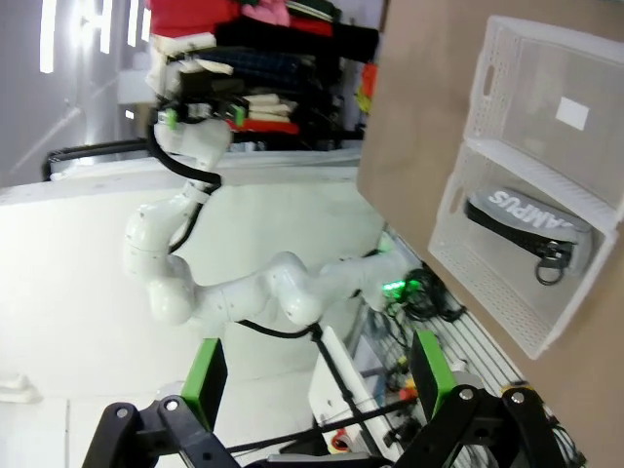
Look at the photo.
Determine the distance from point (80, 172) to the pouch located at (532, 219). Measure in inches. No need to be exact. Roughly 87 inches
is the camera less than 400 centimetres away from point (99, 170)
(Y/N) Y
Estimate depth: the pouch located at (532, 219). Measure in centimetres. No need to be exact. Roughly 44 centimetres
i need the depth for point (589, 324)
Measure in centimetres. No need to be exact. Roughly 39 centimetres
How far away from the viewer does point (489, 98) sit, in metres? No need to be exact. Roughly 0.48 metres
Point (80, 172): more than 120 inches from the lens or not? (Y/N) N
